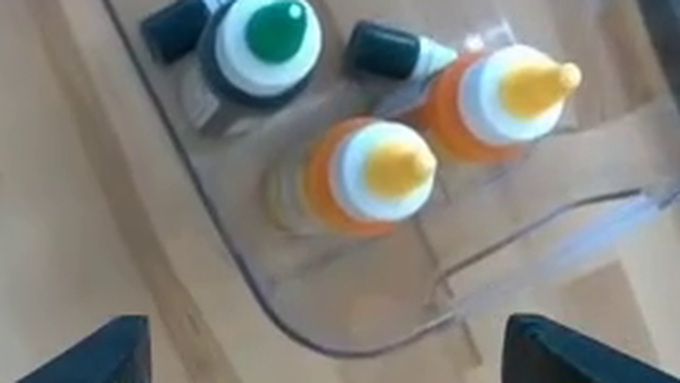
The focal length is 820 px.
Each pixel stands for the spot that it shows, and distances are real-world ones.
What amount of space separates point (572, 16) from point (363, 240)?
0.437ft

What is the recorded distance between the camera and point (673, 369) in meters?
0.365

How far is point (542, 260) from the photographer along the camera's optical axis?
0.350 meters

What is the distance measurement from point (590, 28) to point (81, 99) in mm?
215

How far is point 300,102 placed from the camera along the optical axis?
32.5cm

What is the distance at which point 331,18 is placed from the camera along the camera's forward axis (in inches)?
12.98

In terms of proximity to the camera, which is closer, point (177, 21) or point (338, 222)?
point (338, 222)

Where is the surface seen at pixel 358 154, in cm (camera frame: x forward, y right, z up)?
(22.4, 0.5, 1.0)

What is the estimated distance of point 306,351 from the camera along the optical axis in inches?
12.60

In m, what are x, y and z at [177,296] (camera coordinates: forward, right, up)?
(0.307, -0.062, -0.040)

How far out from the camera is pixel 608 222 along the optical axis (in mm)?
360

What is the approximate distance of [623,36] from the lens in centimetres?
36.6

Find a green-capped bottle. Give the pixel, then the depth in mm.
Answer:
(268,41), 217 mm

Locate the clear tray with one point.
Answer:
(651, 149)

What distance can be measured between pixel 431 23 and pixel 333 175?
0.133 meters

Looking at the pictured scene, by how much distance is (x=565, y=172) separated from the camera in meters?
0.355

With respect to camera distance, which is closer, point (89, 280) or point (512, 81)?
point (512, 81)

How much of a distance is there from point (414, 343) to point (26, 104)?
0.581 feet

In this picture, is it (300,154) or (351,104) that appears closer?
(300,154)
